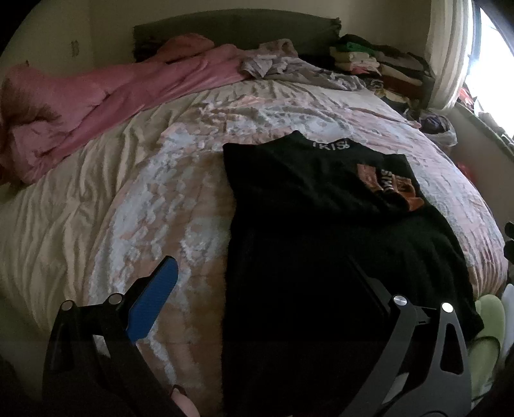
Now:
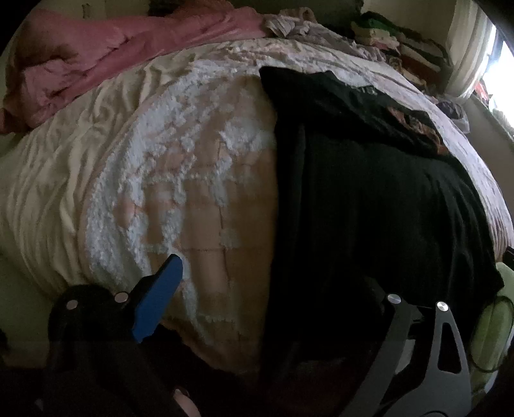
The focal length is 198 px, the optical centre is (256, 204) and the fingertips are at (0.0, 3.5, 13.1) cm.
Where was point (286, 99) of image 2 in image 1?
[242, 192]
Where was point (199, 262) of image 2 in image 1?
[172, 351]
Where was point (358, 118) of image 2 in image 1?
[312, 204]
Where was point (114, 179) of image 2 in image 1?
[104, 280]
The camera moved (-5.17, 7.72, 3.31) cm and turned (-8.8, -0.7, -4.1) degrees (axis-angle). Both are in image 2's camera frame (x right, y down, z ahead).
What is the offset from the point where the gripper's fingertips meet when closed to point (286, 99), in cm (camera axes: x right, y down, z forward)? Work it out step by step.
Match in image 1: (242, 192)
Lens distortion: too large to triangulate
Depth by eye: about 22.8 cm
Right of the camera: about 3.9 cm
Down from the camera: about -13.6 cm
From the fingertips = (right, down, depth) - fingertips = (3.9, -13.6, 22.8) - (0.0, 3.5, 13.1) = (3.9, -17.1, 9.7) cm
Between the fingers? no
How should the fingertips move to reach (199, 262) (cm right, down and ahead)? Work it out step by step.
Match in image 1: (172, 351)
Lens distortion: too large to triangulate
Depth by eye: about 13.8 cm
Right of the camera: about -4.3 cm
Down from the camera: about 4.3 cm
From the fingertips = (right, down, depth) - fingertips = (-4.3, 4.3, 13.8) - (0.0, 3.5, 13.1) = (-4.3, 0.8, 0.7) cm
Between the fingers? maybe
